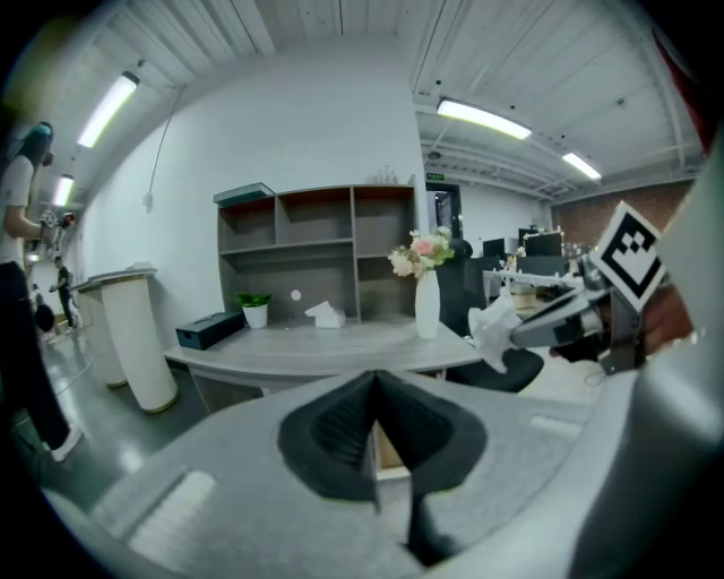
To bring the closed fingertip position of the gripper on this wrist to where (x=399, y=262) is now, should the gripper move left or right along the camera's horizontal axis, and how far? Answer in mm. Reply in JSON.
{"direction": "right", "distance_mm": 76}

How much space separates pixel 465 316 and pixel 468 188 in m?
3.253

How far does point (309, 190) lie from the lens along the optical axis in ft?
1.929

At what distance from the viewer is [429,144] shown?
1.815 m

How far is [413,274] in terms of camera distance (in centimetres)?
76.4

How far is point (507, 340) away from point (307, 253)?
0.745 meters

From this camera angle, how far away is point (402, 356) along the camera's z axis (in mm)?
411

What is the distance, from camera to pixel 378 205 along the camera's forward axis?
2.341ft

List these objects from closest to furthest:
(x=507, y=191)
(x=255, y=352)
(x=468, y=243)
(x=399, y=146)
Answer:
(x=255, y=352), (x=399, y=146), (x=468, y=243), (x=507, y=191)

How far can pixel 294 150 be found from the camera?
66.2cm

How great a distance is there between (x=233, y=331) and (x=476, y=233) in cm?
389.1

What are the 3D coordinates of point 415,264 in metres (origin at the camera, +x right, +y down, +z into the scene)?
(0.127, -0.061, 0.443)

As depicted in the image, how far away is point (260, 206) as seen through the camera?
2.126 feet

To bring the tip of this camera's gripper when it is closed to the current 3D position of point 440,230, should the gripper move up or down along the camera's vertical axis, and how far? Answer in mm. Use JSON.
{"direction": "up", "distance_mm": 199}

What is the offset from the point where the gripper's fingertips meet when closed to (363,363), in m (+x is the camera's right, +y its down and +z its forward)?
(-0.019, 0.132, 0.281)

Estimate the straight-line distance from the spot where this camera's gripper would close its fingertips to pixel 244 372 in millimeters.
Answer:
422

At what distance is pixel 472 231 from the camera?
3028 mm

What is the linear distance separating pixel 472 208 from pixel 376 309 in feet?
11.313

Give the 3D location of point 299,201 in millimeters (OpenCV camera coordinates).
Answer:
(-299, -370, 666)

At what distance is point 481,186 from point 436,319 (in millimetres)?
3933

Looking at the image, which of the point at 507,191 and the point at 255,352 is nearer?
the point at 255,352

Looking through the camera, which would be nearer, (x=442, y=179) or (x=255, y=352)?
(x=255, y=352)

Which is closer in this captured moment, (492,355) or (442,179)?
(492,355)

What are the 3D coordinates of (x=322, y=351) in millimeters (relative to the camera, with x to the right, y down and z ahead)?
(-129, 183, 460)

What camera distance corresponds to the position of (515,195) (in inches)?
115.25

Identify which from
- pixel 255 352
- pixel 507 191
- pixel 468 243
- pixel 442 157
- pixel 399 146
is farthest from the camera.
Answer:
pixel 507 191

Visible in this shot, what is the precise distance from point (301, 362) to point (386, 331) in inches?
11.65
